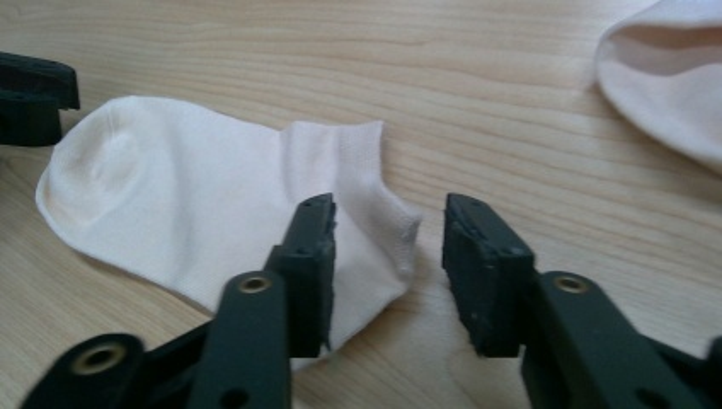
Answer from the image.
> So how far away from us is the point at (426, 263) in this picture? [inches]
4.1 inches
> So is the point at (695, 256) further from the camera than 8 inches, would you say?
Nope
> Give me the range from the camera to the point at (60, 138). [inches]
7.1 inches
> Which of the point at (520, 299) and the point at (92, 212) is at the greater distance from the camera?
The point at (92, 212)
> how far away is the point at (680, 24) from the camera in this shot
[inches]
4.9 inches
